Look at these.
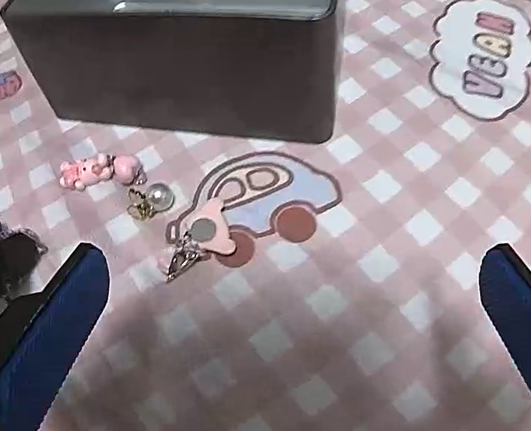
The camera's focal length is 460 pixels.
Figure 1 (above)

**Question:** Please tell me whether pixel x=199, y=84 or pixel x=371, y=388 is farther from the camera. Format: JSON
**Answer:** {"answer": "pixel x=199, y=84"}

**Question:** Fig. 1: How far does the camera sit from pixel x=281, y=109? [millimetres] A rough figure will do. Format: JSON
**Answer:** {"answer_mm": 181}

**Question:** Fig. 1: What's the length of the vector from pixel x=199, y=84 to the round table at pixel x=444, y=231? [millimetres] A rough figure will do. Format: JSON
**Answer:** {"answer_mm": 112}

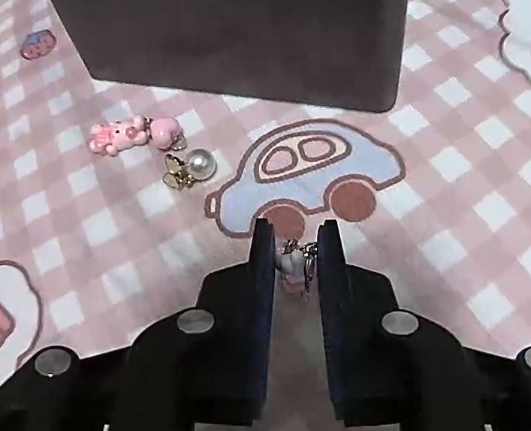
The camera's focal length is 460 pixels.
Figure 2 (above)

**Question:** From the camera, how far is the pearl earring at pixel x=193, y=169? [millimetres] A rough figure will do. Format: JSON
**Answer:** {"answer_mm": 164}

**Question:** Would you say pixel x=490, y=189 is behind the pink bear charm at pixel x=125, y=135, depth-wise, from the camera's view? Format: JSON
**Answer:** {"answer": false}

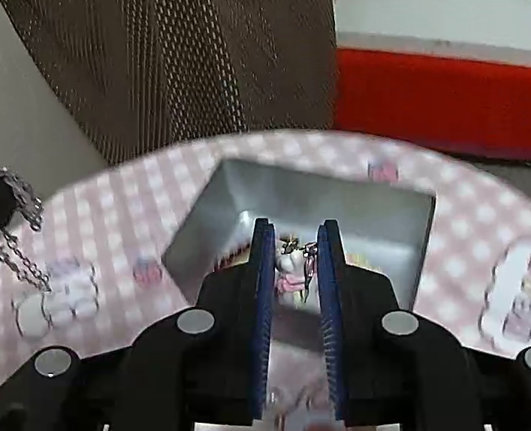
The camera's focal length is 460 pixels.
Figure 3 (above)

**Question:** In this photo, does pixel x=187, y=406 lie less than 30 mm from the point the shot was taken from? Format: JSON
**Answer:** {"answer": false}

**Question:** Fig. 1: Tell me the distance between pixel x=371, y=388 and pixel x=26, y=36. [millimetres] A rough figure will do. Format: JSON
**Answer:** {"answer_mm": 190}

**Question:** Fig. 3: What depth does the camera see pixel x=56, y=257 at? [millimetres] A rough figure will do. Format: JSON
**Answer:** {"answer_mm": 364}

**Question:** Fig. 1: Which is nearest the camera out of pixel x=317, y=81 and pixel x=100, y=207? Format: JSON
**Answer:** {"answer": "pixel x=317, y=81"}

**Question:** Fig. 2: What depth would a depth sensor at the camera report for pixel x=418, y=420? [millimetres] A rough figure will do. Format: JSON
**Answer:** {"answer_mm": 62}

